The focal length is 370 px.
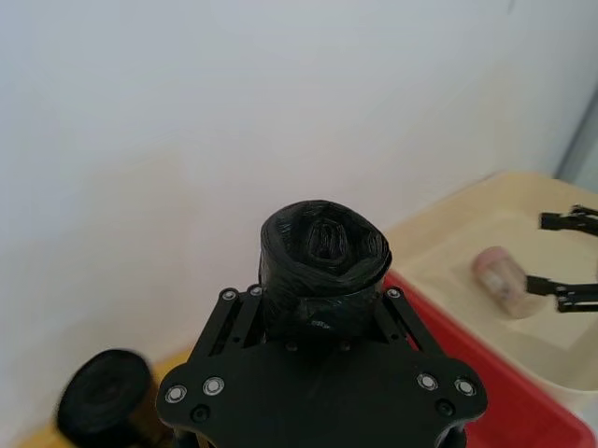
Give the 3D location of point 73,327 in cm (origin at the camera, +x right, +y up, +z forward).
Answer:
(-14.3, -6.5, 23.2)

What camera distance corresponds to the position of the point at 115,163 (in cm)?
20.3

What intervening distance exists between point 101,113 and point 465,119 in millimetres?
426

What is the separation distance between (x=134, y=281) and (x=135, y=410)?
8.8 centimetres

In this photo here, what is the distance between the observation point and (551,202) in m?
0.56

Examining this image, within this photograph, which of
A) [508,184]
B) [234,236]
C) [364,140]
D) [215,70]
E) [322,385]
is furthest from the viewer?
[508,184]

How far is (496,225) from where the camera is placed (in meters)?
0.61

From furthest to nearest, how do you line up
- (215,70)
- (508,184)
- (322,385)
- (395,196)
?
(508,184) > (395,196) > (215,70) > (322,385)

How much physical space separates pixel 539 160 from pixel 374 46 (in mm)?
557

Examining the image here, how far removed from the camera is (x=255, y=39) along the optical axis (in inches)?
9.04

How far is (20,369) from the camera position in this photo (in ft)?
0.73

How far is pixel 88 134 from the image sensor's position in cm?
19.0

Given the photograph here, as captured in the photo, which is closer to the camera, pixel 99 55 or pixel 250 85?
pixel 99 55

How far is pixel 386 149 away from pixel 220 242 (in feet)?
0.66

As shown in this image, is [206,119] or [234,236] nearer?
[206,119]

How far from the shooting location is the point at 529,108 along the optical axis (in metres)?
0.57

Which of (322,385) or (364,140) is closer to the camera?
(322,385)

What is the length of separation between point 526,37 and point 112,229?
54.1 centimetres

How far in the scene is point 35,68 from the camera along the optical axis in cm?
16.7

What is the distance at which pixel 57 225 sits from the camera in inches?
7.81

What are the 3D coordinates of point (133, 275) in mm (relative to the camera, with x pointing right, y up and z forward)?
(-109, -33, 243)

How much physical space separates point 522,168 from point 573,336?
1.054 ft

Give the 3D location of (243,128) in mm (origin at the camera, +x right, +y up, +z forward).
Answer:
(-37, 66, 248)
